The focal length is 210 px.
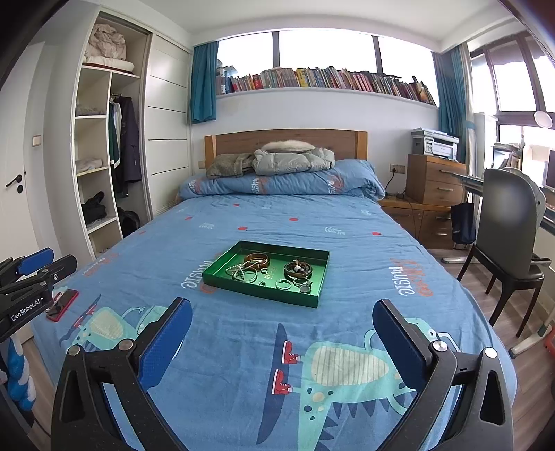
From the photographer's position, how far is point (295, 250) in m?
0.657

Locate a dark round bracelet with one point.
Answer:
(298, 269)

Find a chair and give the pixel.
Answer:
(510, 226)

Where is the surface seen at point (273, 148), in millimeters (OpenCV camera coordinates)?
(-72, -697, 1587)

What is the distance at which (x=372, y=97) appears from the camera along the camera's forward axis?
1.601m

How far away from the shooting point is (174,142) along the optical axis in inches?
67.88

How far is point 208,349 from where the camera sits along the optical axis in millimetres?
345

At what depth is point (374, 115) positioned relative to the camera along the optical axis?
1.668m

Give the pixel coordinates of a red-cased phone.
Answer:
(63, 304)

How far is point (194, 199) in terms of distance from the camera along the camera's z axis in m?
1.501

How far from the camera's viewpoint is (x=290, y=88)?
1674 mm

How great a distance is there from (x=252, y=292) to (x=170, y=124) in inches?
74.53

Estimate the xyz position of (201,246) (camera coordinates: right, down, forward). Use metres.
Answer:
(-0.299, 0.035, 0.745)

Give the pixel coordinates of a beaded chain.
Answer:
[242, 271]

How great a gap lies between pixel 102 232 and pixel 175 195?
2.625 ft

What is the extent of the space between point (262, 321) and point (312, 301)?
0.114m

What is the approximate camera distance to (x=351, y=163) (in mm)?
1586

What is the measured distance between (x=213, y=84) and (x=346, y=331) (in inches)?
90.98

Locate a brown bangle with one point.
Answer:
(256,256)

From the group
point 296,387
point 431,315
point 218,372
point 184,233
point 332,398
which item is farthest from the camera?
point 184,233

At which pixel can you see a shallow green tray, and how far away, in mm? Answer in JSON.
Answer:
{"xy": [222, 258], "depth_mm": 608}

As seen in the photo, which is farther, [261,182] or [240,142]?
[240,142]

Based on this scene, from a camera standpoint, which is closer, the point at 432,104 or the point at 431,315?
the point at 431,315
